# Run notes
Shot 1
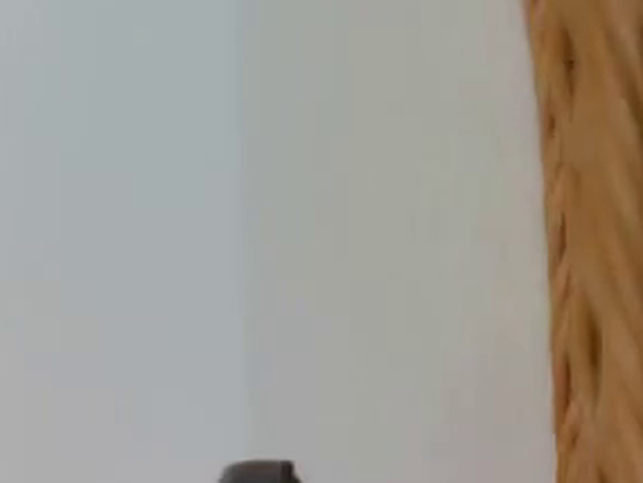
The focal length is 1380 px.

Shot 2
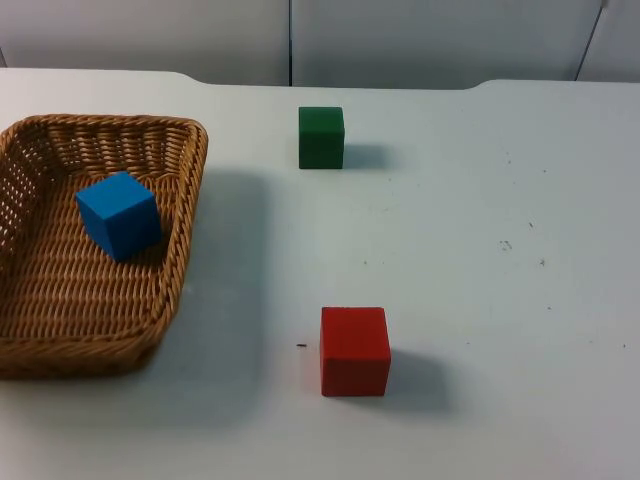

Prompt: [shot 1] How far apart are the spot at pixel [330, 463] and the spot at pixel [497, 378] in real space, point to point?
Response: 1.5 inches.

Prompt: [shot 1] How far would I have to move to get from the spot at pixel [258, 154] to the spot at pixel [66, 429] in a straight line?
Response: 2.4 inches.

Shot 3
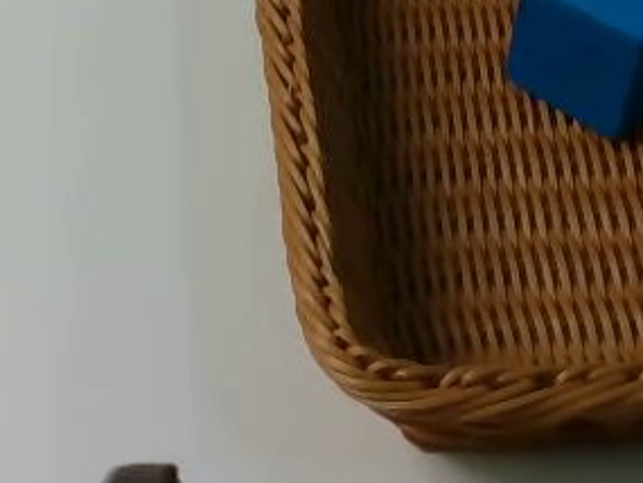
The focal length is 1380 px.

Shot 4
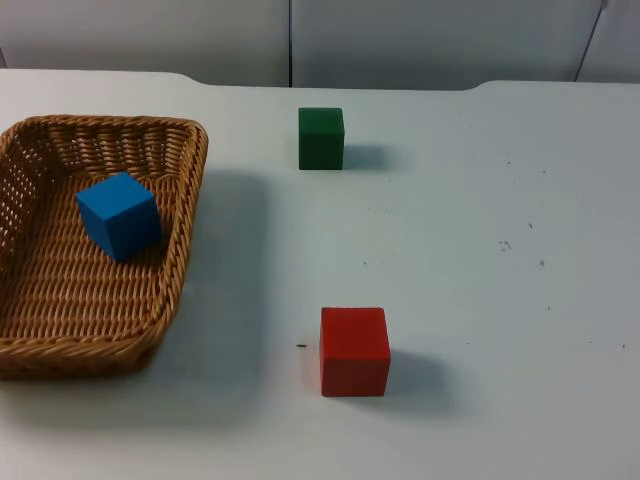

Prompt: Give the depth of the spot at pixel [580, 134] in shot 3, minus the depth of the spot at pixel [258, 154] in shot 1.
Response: 10.6 inches.

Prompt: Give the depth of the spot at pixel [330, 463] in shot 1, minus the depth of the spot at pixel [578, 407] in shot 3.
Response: -5.6 inches.

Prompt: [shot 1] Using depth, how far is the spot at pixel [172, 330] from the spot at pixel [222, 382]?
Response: 0.5 inches.

